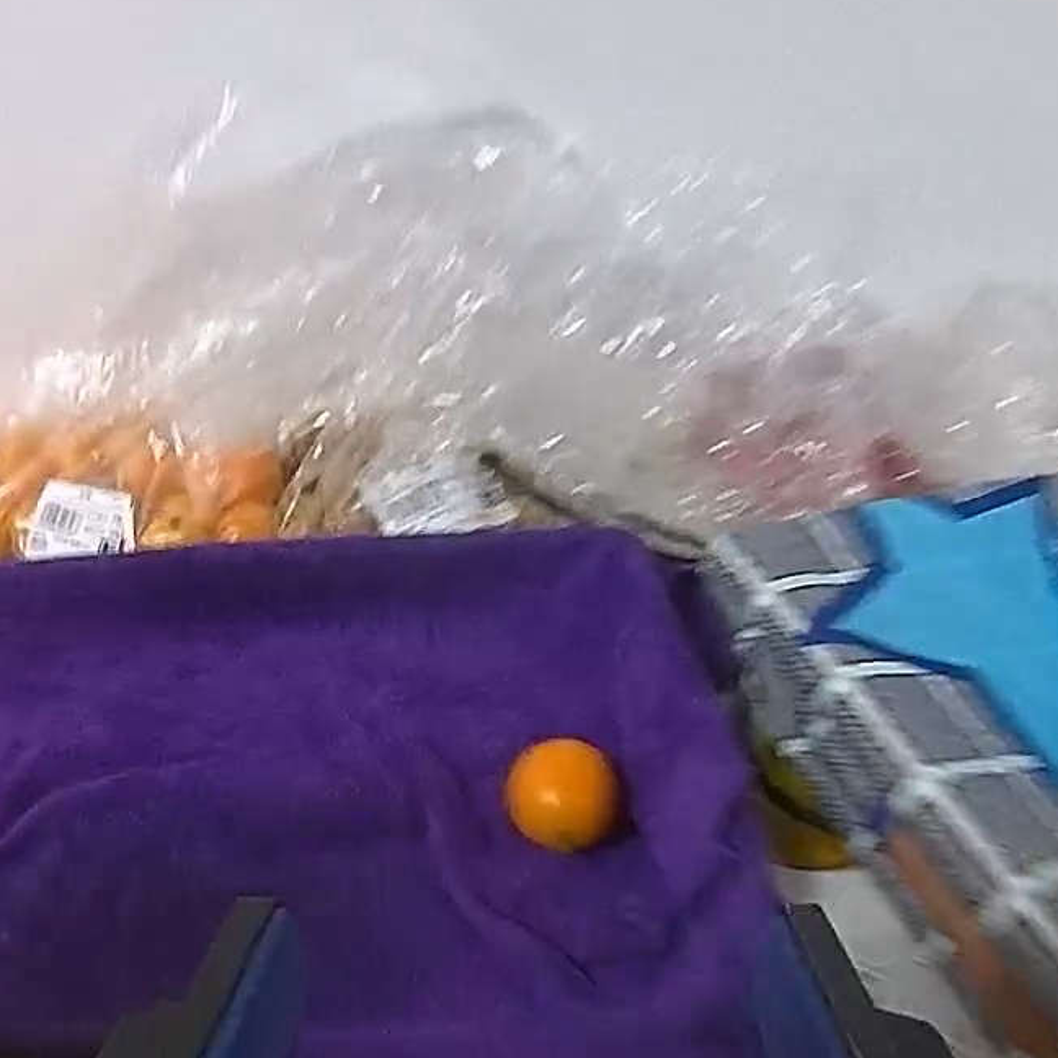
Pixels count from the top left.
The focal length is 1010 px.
A grasp on the round orange at (567, 799) requires a jaw opening of about 34 mm.
Comparing the round orange at (567, 799) with the purple towel, the nearer to the camera is the round orange.
